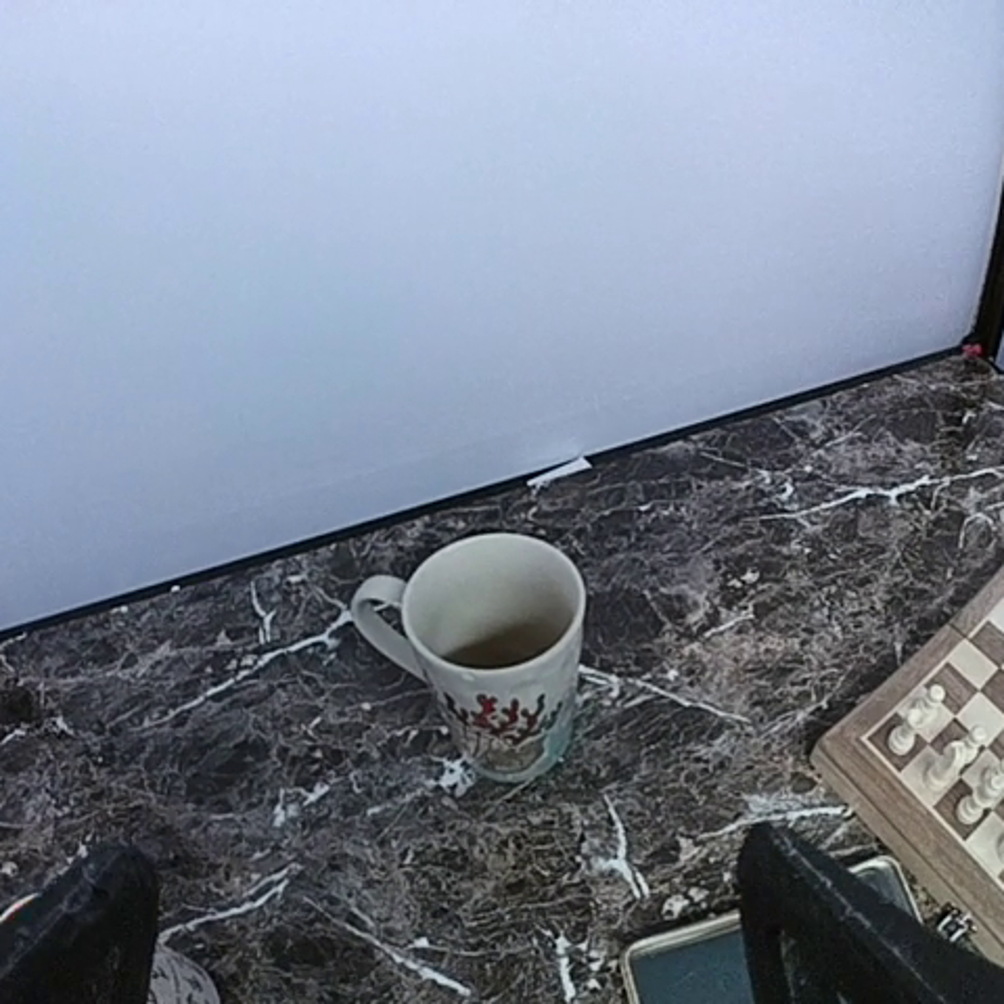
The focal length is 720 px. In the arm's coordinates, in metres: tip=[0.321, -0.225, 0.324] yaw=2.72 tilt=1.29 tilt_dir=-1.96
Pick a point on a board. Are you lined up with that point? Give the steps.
Board: pixel (931, 666)
Spot straight below the gripper: below the image
Error right in the image ≈ 0.286 m
Error up in the image ≈ 0.188 m
Image right, in the arm's axes = (cos(yaw), sin(yaw)) = (cos(2.72), sin(2.72)) = (-0.912, 0.409)
Image up, in the arm's axes = (-sin(yaw), cos(yaw)) = (-0.409, -0.912)
Move = error right × image right + error up × image up = 0.286 × (-0.912, 0.409) + 0.188 × (-0.409, -0.912) = (-0.338, -0.054) m
Target = tip + move = (0.321, -0.225) + (-0.338, -0.054) = (-0.017, -0.279) m
Distance to move = √((-0.338)² + (-0.054)²) = 0.342 m
Lined up (within 0.02 m)? 0.342 ≥ 0.02, so no
